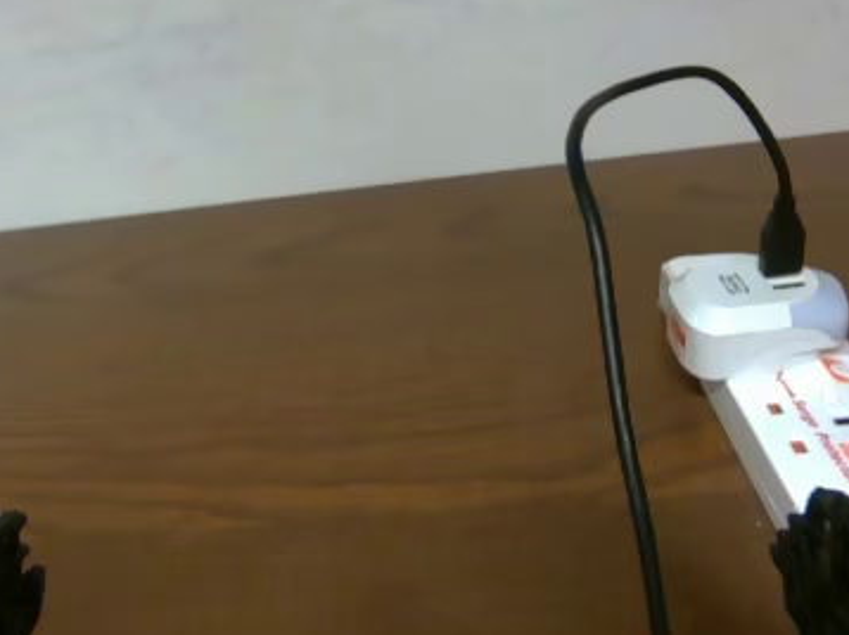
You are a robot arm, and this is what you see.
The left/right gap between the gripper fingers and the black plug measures 17 cm right.
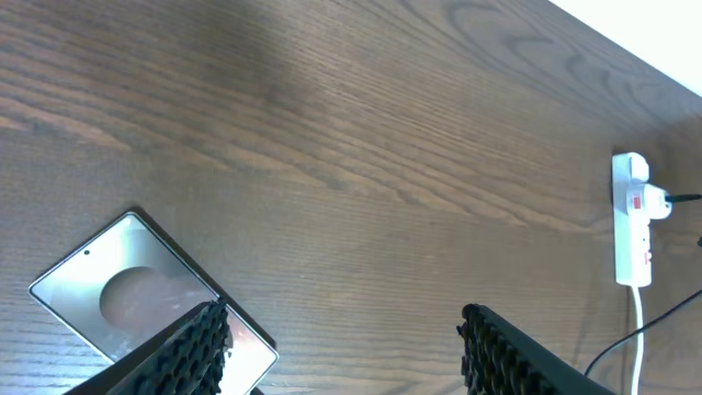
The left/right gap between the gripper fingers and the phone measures 16 cm left.
